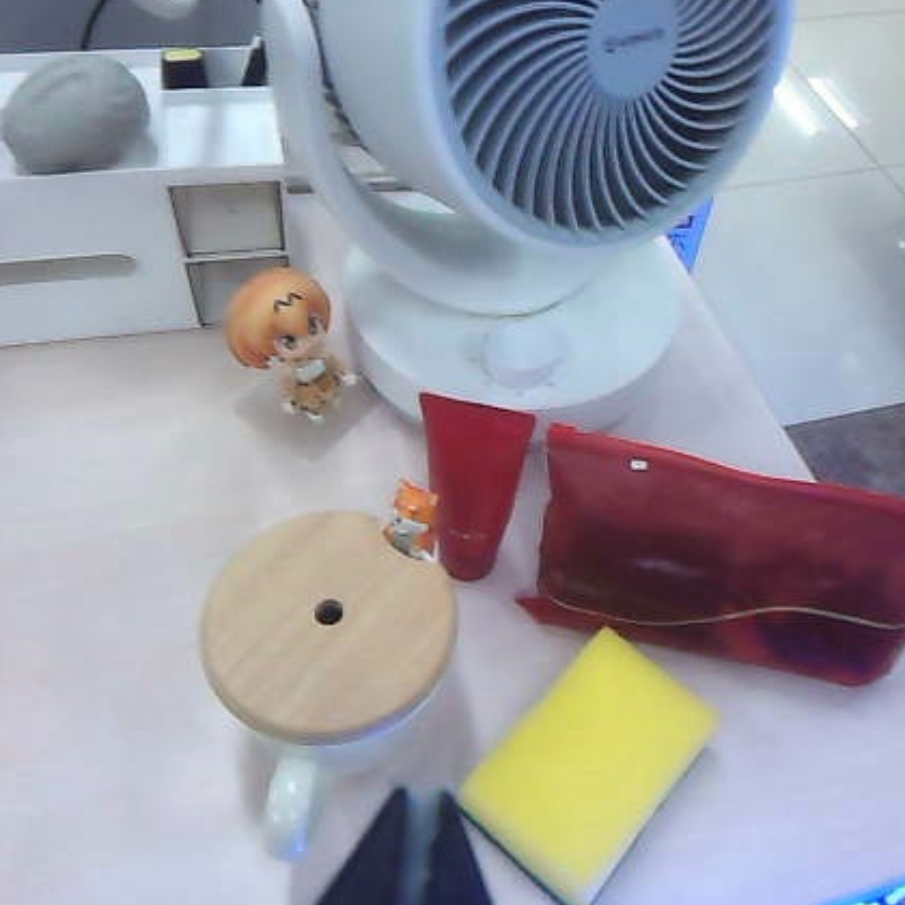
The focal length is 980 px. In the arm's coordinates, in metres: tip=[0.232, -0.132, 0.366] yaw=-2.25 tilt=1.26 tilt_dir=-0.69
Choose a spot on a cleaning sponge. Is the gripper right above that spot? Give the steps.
Cleaning sponge: at (567, 791)
Going straight down, the gripper lands: below the image
Error right in the image ≈ 0.038 m
Error up in the image ≈ 0.130 m
Image right, in the arm's axes = (cos(yaw), sin(yaw)) = (cos(-2.25), sin(-2.25)) = (-0.628, -0.778)
Image up, in the arm's axes = (-sin(yaw), cos(yaw)) = (0.778, -0.628)
Move = error right * image right + error up * image up = 0.038 * (-0.628, -0.778) + 0.130 * (0.778, -0.628) = (0.077, -0.111) m
Target = tip + move = (0.232, -0.132) + (0.077, -0.111) = (0.309, -0.243) m
Length of the move = sqrt(0.077^2 + (-0.111)^2) = 0.135 m
Lined up (within 0.02 m)? 0.135 >= 0.02, so no
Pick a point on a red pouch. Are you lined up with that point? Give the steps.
Red pouch: at (673, 548)
Going straight down, the gripper lands: below the image
Error right in the image ≈ 0.090 m
Error up in the image ≈ 0.234 m
Image right, in the arm's axes = (cos(yaw), sin(yaw)) = (cos(-2.25), sin(-2.25)) = (-0.628, -0.778)
Image up, in the arm's axes = (-sin(yaw), cos(yaw)) = (0.778, -0.628)
Move = error right * image right + error up * image up = 0.090 * (-0.628, -0.778) + 0.234 * (0.778, -0.628) = (0.126, -0.217) m
Target = tip + move = (0.232, -0.132) + (0.126, -0.217) = (0.358, -0.349) m
Length of the move = sqrt(0.126^2 + (-0.217)^2) = 0.251 m
Lined up (within 0.02 m)? 0.251 >= 0.02, so no
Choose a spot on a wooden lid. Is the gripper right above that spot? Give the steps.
Wooden lid: at (328, 630)
Going straight down, the gripper lands: below the image
Error right in the image ≈ -0.062 m
Error up in the image ≈ 0.169 m
Image right, in the arm's axes = (cos(yaw), sin(yaw)) = (cos(-2.25), sin(-2.25)) = (-0.628, -0.778)
Image up, in the arm's axes = (-sin(yaw), cos(yaw)) = (0.778, -0.628)
Move = error right * image right + error up * image up = -0.062 * (-0.628, -0.778) + 0.169 * (0.778, -0.628) = (0.170, -0.058) m
Target = tip + move = (0.232, -0.132) + (0.170, -0.058) = (0.402, -0.190) m
Length of the move = sqrt(0.170^2 + (-0.058)^2) = 0.180 m
Lined up (within 0.02 m)? 0.180 >= 0.02, so no
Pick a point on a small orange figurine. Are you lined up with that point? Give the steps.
Small orange figurine: at (279, 307)
Going straight down, the gripper lands: below the image
Error right in the image ≈ -0.111 m
Error up in the image ≈ 0.342 m
Image right, in the arm's axes = (cos(yaw), sin(yaw)) = (cos(-2.25), sin(-2.25)) = (-0.628, -0.778)
Image up, in the arm's axes = (-sin(yaw), cos(yaw)) = (0.778, -0.628)
Move = error right * image right + error up * image up = -0.111 * (-0.628, -0.778) + 0.342 * (0.778, -0.628) = (0.336, -0.128) m
Target = tip + move = (0.232, -0.132) + (0.336, -0.128) = (0.568, -0.260) m
Length of the move = sqrt(0.336^2 + (-0.128)^2) = 0.360 m
Lined up (within 0.02 m)? 0.360 >= 0.02, so no
